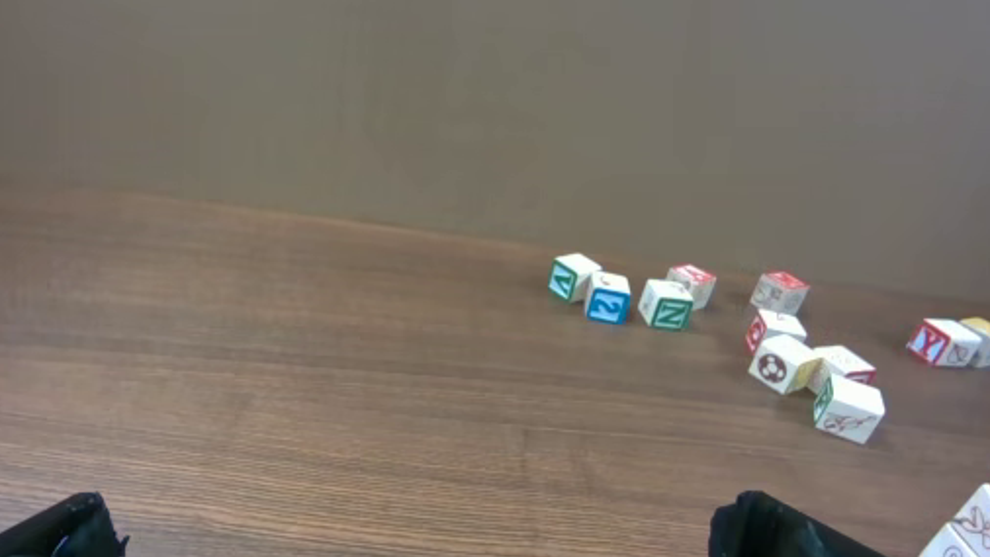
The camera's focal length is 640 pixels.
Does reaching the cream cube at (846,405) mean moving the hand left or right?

right

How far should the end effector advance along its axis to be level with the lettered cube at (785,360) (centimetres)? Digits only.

31.8

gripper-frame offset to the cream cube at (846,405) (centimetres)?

27.5 right / 16.9 down / 27.0 forward

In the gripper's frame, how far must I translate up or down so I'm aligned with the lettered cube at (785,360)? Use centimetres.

16.4 down

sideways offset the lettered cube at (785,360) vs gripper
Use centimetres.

25.8 right

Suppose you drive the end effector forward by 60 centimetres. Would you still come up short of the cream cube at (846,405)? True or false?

False.

